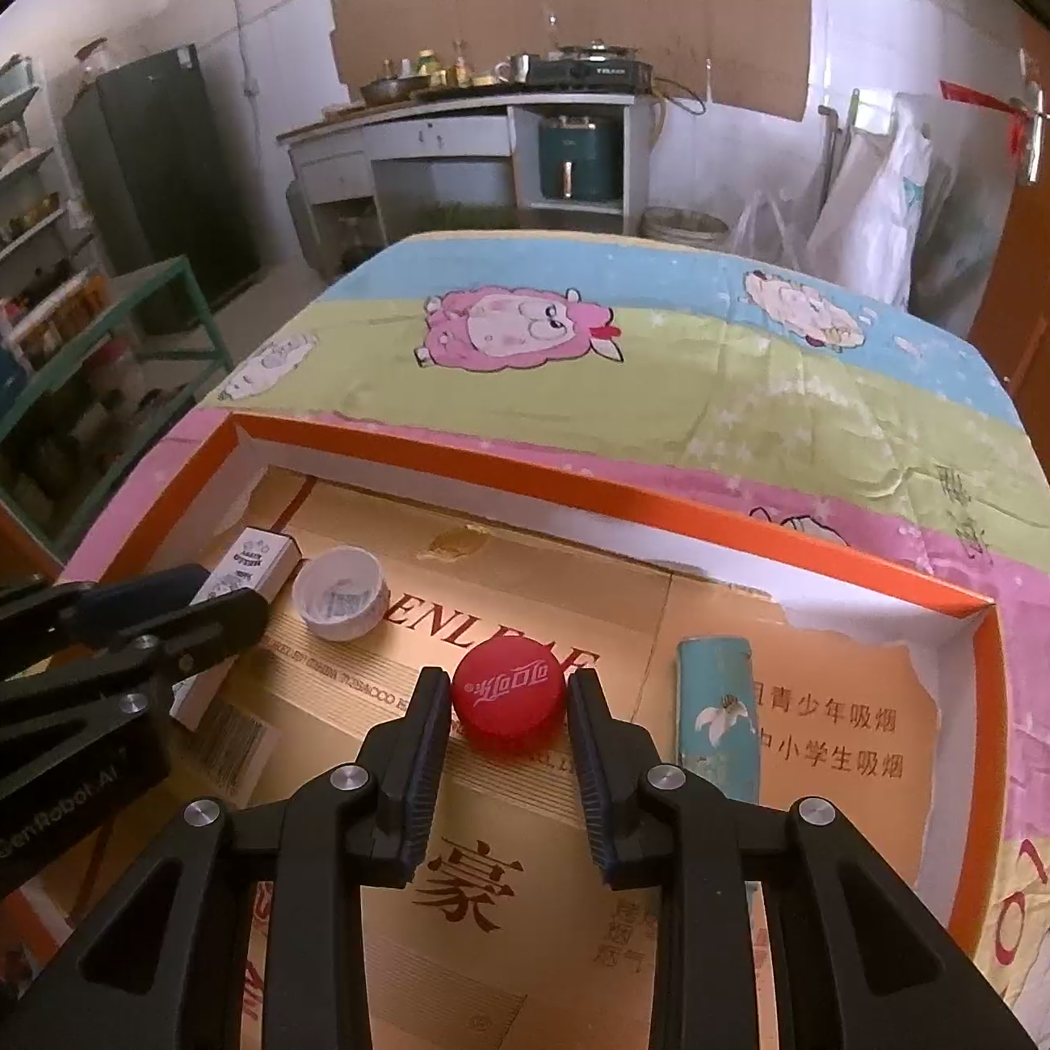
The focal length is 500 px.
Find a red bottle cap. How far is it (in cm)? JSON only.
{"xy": [506, 686], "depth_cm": 12.1}
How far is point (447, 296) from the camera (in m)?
0.297
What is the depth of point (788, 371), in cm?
22.4
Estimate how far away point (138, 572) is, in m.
0.156
